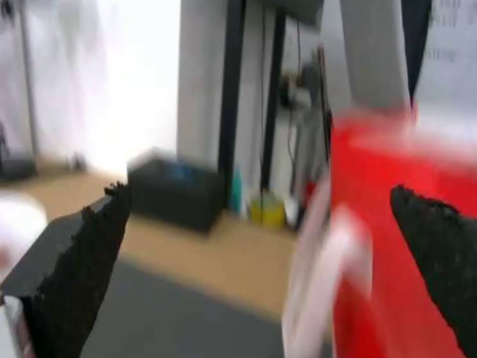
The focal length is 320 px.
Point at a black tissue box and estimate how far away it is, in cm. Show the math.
Pixel: (179, 193)
Endpoints: (128, 180), (222, 205)
Size in the image = sqrt((222 - 128)^2 + (205 - 180)^2) = 97 px
True size ≈ 21.7 cm
Depth = focal length * true size / size in the image = 320 * 21.7 / 97 = 71.6 cm
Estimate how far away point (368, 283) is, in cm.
15.5
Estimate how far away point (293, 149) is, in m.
1.936
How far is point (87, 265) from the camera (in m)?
0.091
